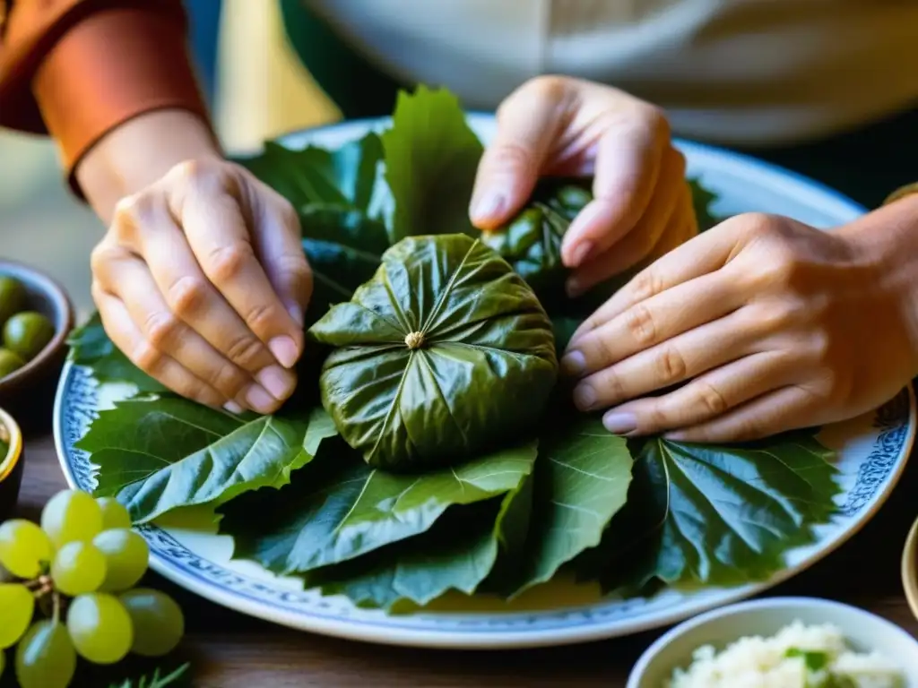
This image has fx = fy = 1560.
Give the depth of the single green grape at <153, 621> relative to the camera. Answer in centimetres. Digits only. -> 46.1
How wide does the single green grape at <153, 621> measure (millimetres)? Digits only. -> 21
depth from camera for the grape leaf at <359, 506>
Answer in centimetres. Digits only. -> 49.4
